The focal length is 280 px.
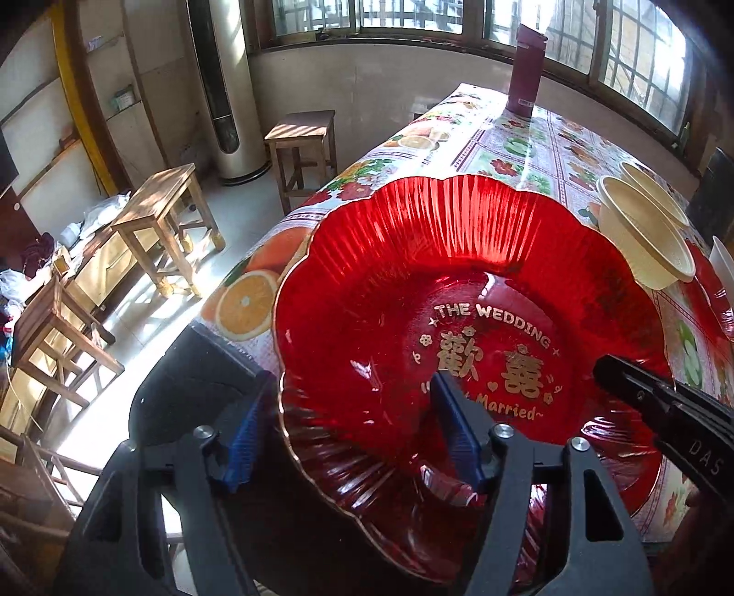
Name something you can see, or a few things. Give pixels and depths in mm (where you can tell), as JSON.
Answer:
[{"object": "tall white air conditioner", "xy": [230, 92], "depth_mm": 1173}, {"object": "red scalloped wedding plate", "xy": [413, 284], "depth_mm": 148}, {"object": "maroon bottle", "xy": [528, 69]}]

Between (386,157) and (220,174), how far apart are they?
1.82 metres

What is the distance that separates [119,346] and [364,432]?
1401mm

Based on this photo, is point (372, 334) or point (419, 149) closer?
point (372, 334)

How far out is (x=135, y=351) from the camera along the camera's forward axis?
961 mm

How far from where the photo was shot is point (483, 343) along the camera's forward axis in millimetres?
136

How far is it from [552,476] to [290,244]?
0.18m

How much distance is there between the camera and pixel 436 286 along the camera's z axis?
0.15 metres

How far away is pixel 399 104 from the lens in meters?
1.20

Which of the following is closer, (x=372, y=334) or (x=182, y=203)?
(x=372, y=334)

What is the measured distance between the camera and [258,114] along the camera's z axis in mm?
1562

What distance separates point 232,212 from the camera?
4.785ft

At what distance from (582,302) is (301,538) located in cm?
19.1

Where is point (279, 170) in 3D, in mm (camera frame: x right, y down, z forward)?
(-334, -588, 1157)

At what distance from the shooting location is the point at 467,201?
15.0 centimetres

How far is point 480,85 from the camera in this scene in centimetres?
92.3

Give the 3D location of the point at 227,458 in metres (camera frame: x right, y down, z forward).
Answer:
(-0.035, 0.044, 0.064)

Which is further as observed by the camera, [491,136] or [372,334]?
[491,136]
